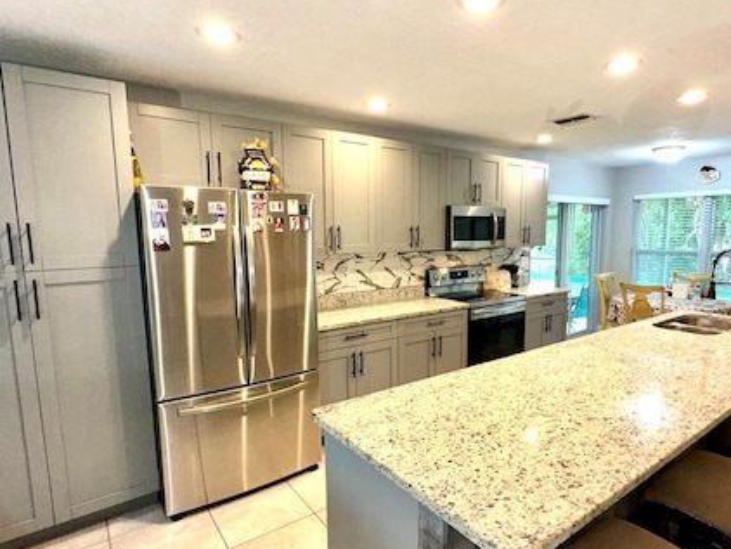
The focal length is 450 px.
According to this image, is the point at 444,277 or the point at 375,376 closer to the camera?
the point at 375,376

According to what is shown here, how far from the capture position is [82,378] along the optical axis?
93.0 inches

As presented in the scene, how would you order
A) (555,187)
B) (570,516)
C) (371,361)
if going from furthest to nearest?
(555,187), (371,361), (570,516)

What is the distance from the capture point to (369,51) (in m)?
2.14

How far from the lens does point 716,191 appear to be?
15.6 ft

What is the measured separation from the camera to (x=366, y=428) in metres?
1.40

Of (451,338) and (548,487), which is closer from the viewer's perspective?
(548,487)

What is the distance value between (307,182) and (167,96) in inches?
38.0

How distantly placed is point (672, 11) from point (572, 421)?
61.8 inches

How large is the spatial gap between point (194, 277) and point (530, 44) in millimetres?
1966

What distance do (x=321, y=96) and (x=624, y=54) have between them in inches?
68.3

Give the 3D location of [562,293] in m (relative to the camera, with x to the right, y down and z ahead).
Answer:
(2.09, 0.20, 4.48)

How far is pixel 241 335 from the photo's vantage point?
2.55 m

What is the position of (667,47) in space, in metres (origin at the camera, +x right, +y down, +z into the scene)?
(1.39, -1.04, 1.92)

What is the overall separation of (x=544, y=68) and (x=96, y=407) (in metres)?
2.86

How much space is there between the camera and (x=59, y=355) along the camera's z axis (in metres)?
2.31

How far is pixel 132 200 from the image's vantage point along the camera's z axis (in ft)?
7.96

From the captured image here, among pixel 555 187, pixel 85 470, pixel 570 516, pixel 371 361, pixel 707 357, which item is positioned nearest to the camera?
pixel 570 516

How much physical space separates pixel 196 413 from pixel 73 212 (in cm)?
115

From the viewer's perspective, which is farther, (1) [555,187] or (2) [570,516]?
(1) [555,187]

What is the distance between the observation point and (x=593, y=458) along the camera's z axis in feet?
3.75

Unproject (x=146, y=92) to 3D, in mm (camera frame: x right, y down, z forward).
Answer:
(-1276, -1080, 2866)

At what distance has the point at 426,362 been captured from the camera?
3.53m
